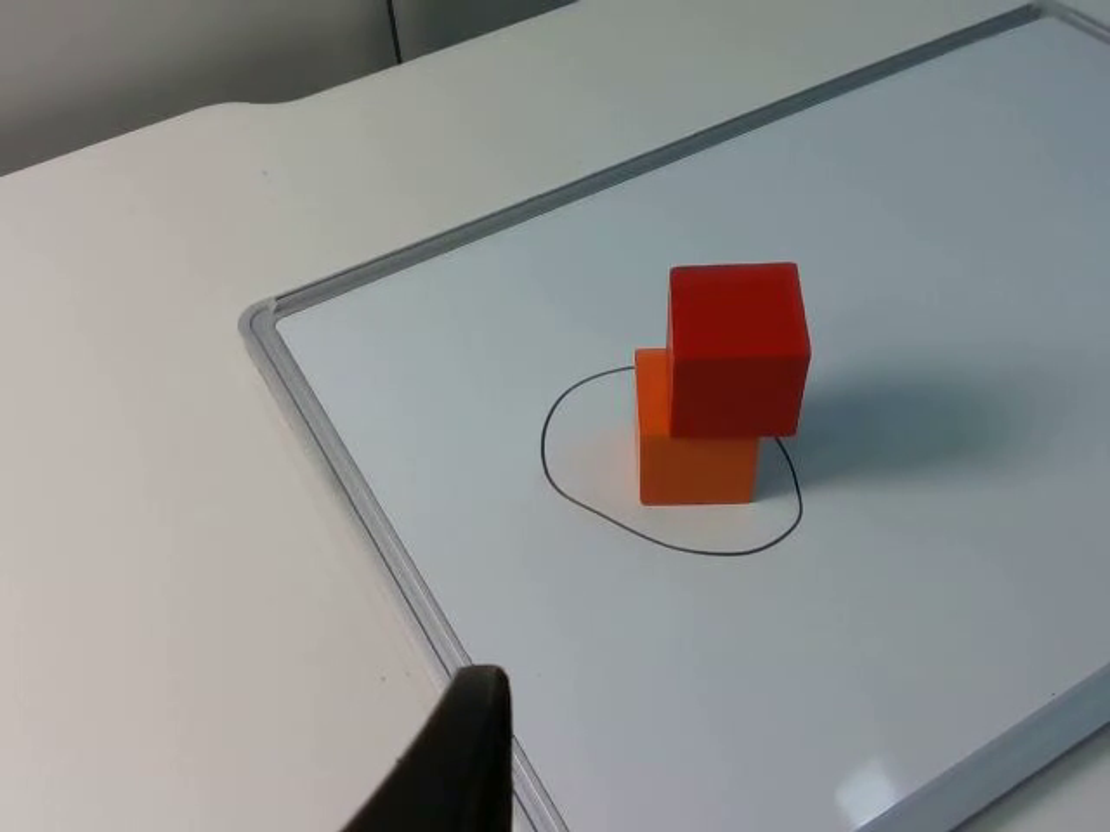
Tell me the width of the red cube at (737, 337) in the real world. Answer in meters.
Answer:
0.051m
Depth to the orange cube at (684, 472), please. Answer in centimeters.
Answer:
44.9cm
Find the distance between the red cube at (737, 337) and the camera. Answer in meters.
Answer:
0.396m
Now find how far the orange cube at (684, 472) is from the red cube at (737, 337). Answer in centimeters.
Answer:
7.6cm
